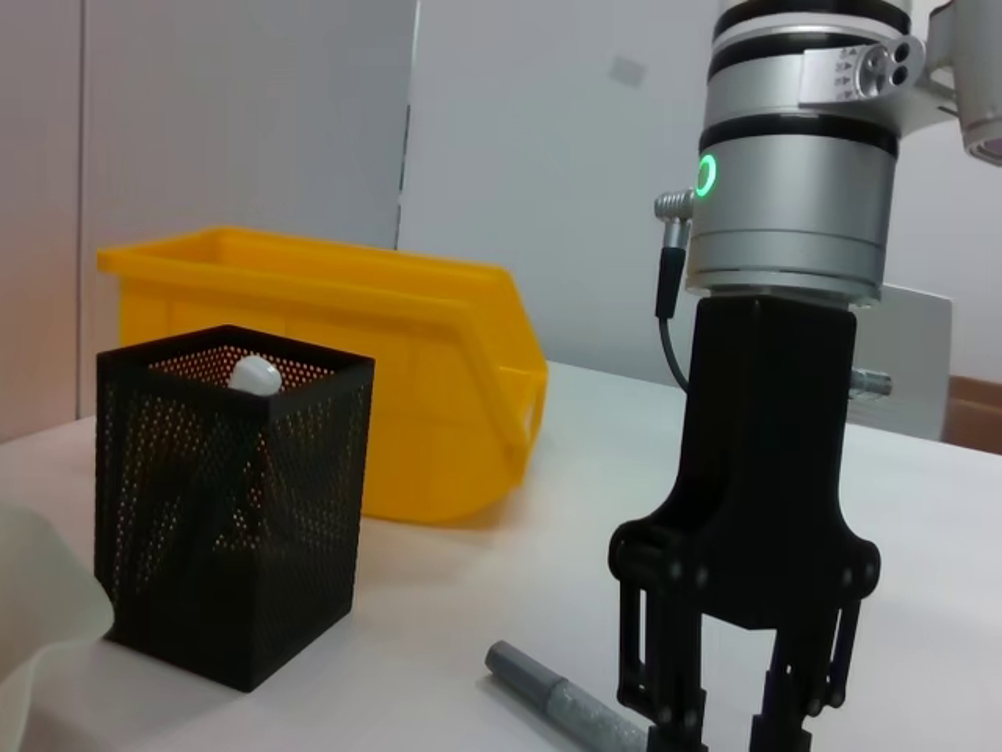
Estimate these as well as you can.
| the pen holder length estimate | 0.14 meters |
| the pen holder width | 0.10 meters |
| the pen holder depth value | 0.32 meters |
